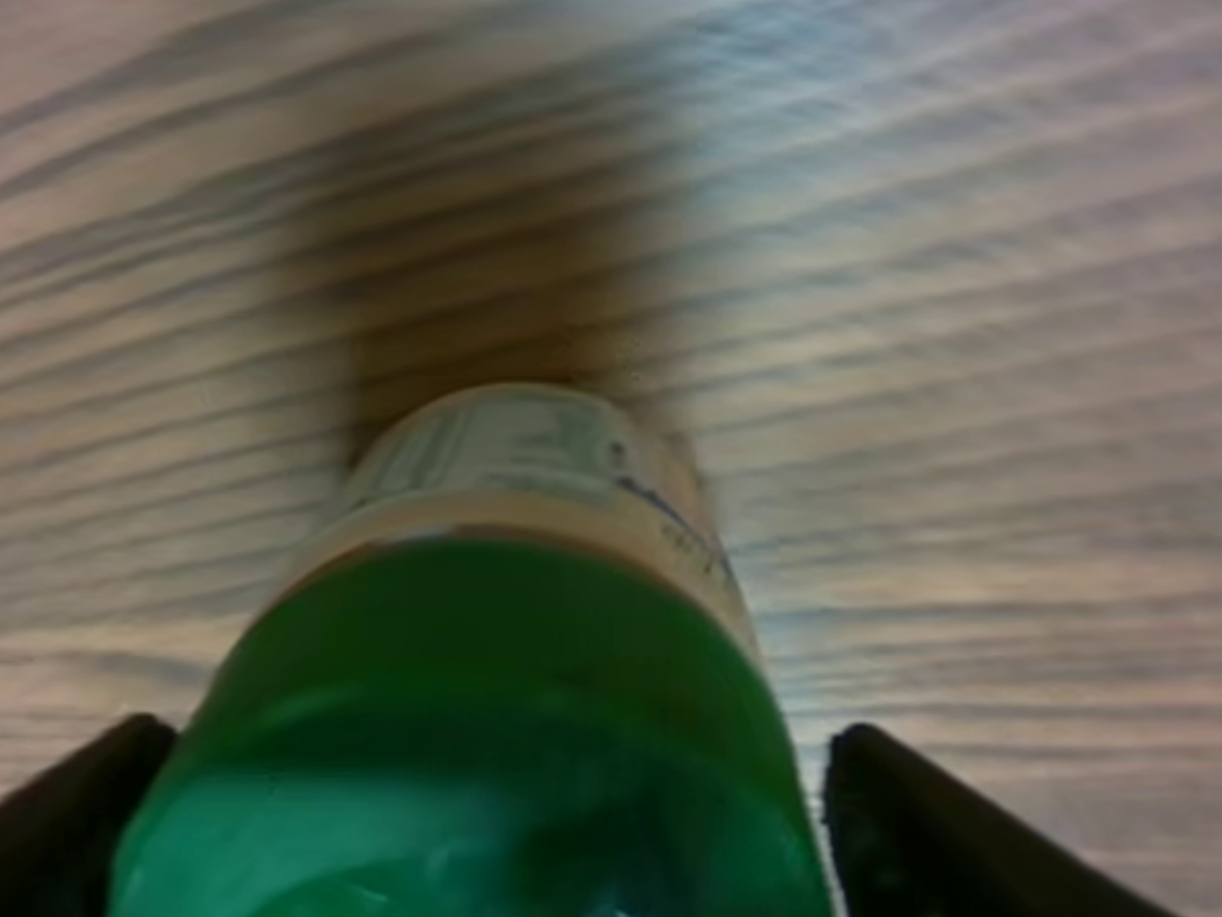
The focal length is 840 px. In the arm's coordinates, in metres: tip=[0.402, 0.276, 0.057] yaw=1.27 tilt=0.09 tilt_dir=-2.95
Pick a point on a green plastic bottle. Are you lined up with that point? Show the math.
Green plastic bottle: pixel (488, 752)
Going straight down, the gripper lands at: (539, 536)
Gap right in the image ~ -0.002 m
Gap up in the image ~ 0.026 m, after correcting for the viewing angle (in raw pixels, the point is below the landing spot)
Image right, in the arm's axes = (cos(yaw), sin(yaw)) = (cos(1.27), sin(1.27)) = (0.296, 0.955)
Image up, in the arm's axes = (-sin(yaw), cos(yaw)) = (-0.955, 0.296)
Move = gap right * image right + gap up * image up = -0.002 * (0.296, 0.955) + 0.026 * (-0.955, 0.296) = (-0.025, 0.006) m
Goal = tip + move = (0.402, 0.276) + (-0.025, 0.006) = (0.377, 0.282) m
Length of the move = sqrt((-0.025)**2 + 0.006**2) = 0.026 m
Lined up (within 0.02 m)? 0.026 >= 0.02, so no
